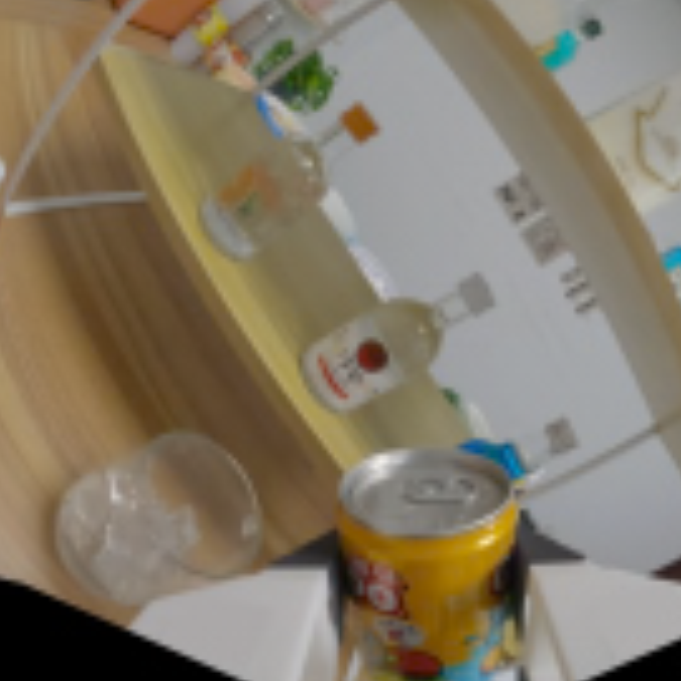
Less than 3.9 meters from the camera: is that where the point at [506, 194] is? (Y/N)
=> Y
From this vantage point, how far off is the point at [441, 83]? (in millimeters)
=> Looks like 1698 millimeters.
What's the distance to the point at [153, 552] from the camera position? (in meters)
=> That's 0.14 meters.
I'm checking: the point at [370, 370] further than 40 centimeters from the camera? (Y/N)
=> N
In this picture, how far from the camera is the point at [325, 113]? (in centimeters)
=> Its depth is about 190 centimeters.
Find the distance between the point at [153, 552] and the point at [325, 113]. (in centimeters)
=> They're about 210 centimeters apart.
